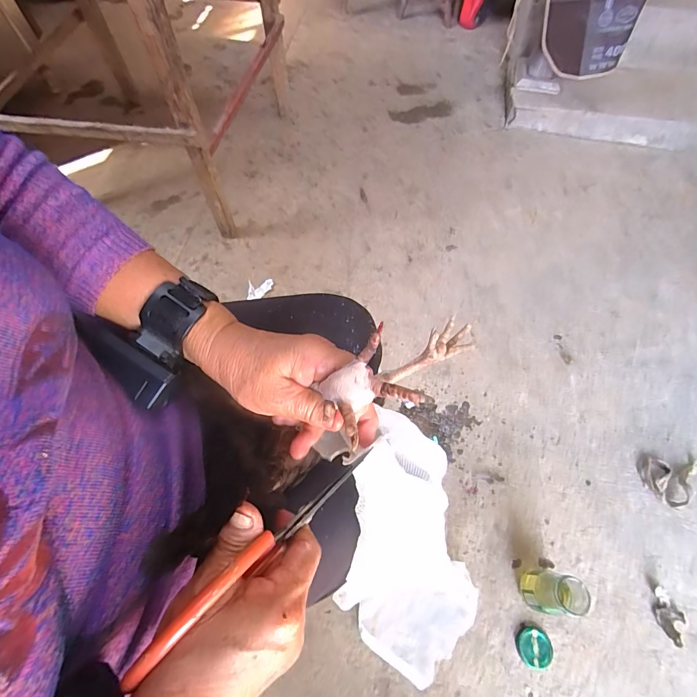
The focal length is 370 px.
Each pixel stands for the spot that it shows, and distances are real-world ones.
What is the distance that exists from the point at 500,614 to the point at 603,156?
4.055ft

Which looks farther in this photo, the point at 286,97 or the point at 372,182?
the point at 286,97

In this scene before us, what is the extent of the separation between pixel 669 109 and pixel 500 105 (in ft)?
1.554

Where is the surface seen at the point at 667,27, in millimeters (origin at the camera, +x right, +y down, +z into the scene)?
(920, -925, 1078)

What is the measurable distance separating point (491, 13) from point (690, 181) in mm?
1047

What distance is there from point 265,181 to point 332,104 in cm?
44.8

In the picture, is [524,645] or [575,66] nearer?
[524,645]

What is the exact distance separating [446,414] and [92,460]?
688 mm

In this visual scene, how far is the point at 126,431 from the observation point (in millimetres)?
256

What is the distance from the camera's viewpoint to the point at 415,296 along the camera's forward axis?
949 mm

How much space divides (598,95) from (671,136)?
0.877ft

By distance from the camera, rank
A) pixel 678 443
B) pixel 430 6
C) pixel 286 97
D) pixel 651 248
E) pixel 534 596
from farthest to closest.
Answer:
pixel 430 6 → pixel 286 97 → pixel 651 248 → pixel 678 443 → pixel 534 596

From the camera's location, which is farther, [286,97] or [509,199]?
[286,97]

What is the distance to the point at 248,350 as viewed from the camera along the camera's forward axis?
0.260 meters

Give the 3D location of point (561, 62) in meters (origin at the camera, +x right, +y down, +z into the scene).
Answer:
(0.592, -0.793, 1.037)

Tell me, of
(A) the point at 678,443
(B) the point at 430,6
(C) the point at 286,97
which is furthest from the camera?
(B) the point at 430,6

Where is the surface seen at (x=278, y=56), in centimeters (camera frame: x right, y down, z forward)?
(-21.2, -88.9, 113.6)

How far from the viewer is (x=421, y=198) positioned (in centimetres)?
108.6

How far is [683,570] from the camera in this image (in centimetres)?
64.9

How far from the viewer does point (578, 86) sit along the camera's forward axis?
106.0cm

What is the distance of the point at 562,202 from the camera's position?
40.88 inches

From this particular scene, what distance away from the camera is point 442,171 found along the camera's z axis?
1.121 metres

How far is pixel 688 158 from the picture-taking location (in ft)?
3.586
